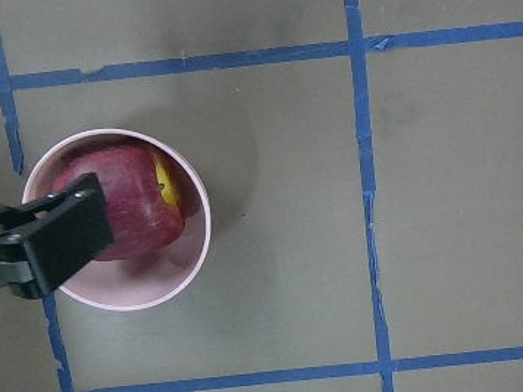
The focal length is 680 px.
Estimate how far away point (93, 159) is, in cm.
43.2
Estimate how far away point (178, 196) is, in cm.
44.9
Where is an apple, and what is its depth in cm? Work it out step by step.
Position in the image: (134, 171)
Edges: (108, 144), (127, 257)
Span in pixels = sqrt((127 - 108)^2 + (257 - 144)^2) = 115 px
Real span ≈ 7.3 cm
Depth = focal length * real span / span in pixels = 680 * 7.3 / 115 = 43.2 cm
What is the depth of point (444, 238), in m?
0.49
